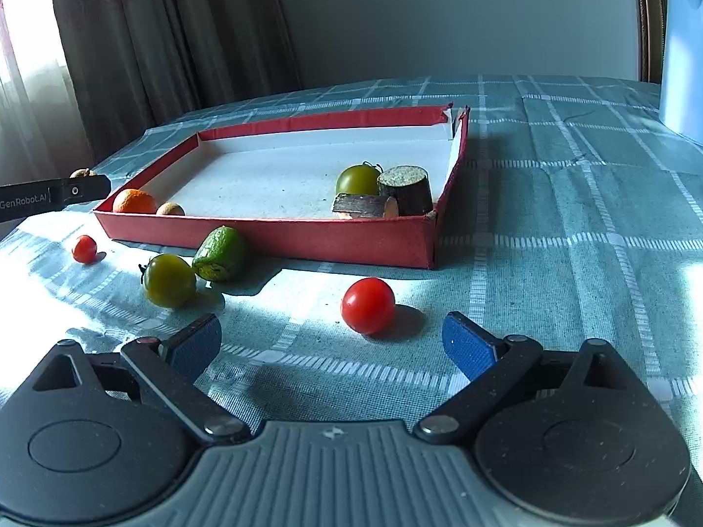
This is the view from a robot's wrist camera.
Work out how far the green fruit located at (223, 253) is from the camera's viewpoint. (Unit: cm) 21.7
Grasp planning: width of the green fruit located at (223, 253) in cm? 2.9
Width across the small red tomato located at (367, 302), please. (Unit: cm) 2.6
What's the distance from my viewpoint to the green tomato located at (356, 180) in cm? 24.6
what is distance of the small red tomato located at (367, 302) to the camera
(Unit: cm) 16.3
